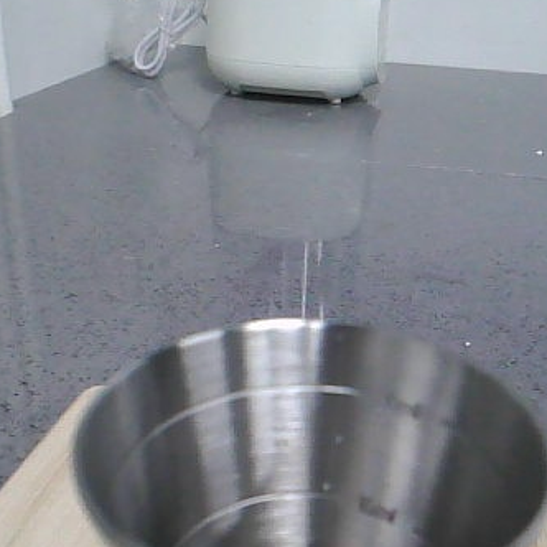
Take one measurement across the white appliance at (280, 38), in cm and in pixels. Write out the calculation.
Real size ≈ 20.4 cm
Endpoints: (206, 38), (383, 38)
Apparent size = 383 − 206 = 177 px
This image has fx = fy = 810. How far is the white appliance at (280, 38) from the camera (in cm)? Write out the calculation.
Distance = focal length × real size / apparent size = 810 × 20.4 / 177 = 93.4 cm
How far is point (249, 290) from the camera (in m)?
0.475
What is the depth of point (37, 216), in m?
0.566
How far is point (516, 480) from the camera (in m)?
0.093
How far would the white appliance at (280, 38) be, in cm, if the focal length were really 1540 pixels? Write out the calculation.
Distance = focal length × real size / apparent size = 1540 × 20.4 / 177 = 177.5 cm
